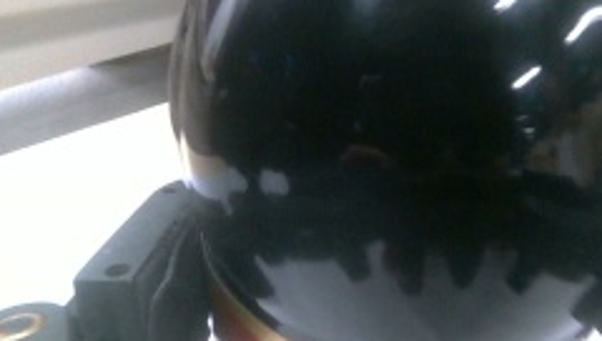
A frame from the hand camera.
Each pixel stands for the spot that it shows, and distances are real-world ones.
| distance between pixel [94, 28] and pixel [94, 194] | 131.7 cm. |
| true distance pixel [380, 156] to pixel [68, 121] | 178.5 cm. |
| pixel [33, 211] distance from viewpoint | 31.8 cm. |
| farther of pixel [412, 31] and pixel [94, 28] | Pixel [94, 28]. |
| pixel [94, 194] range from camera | 30.5 cm. |
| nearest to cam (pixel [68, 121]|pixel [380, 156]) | Pixel [380, 156]. |
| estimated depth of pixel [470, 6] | 4.3 cm. |
